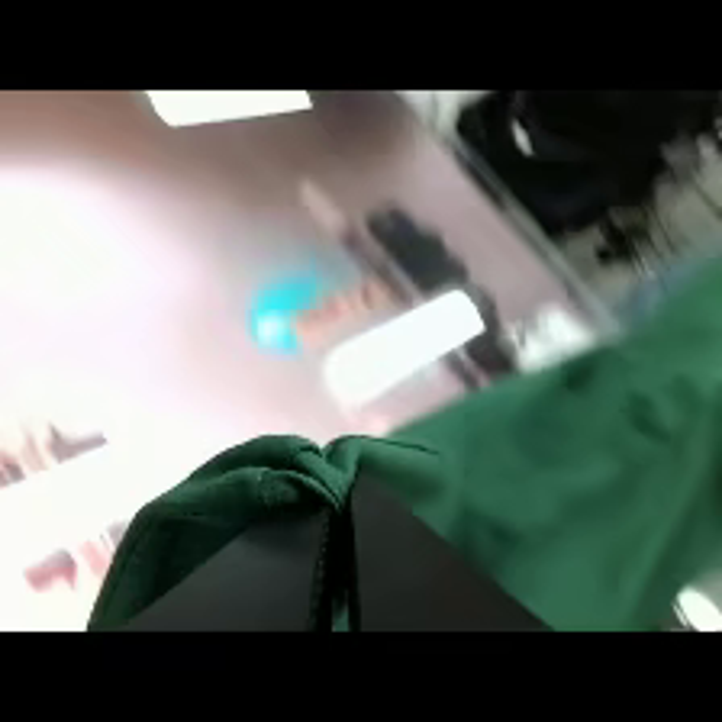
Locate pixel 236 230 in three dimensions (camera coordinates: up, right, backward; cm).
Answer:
(16.3, -11.4, -88.3)

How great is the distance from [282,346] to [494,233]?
18.87 inches

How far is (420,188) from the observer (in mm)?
1126

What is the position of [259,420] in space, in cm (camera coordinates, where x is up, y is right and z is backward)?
(-4.6, -7.5, -75.8)

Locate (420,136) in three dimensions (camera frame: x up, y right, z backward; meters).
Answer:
(0.370, 0.131, -1.211)

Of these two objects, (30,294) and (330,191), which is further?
(330,191)

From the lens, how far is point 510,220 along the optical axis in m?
1.196

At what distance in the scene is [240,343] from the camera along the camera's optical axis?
0.790 m

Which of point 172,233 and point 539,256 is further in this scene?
point 539,256

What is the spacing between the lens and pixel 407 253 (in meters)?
1.018

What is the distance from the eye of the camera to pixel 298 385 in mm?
805

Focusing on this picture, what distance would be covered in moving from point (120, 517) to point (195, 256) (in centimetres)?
31.2

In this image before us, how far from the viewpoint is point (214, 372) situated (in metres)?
0.754

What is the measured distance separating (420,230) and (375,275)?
142mm

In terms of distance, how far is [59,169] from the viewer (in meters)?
0.803

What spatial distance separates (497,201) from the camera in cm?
120.9

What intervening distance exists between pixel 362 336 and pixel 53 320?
13.64 inches

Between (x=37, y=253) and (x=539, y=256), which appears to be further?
(x=539, y=256)

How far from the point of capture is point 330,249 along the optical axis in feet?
3.100

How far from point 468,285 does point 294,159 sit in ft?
0.937
